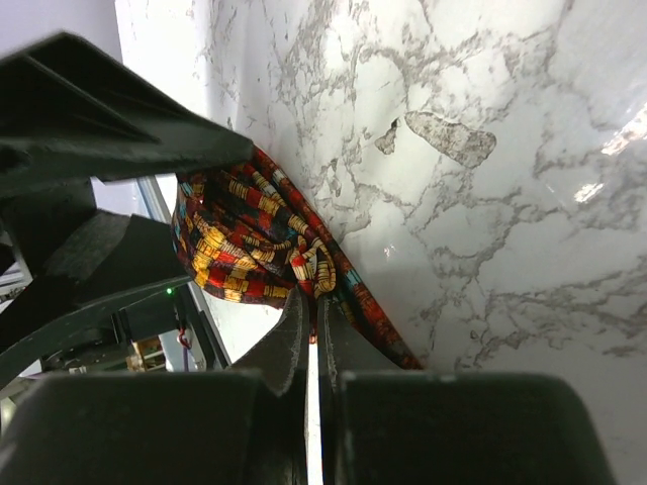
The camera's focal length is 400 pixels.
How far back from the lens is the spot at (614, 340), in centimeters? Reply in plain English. The spot at (614, 340) appears at a camera distance of 7.0 cm.
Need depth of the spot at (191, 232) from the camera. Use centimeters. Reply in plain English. In this image, the depth of the spot at (191, 232) is roughly 14.8 cm.
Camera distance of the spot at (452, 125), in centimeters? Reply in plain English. The range from the camera to the spot at (452, 125) is 8.9 cm.
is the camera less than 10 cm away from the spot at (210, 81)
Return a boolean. False
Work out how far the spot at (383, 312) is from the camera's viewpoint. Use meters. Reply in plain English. In camera coordinates, the spot at (383, 312) has a depth of 0.129 m.
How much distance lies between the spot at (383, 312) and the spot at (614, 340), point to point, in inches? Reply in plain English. Going straight from the spot at (383, 312) to the spot at (614, 340) covers 2.7 in.
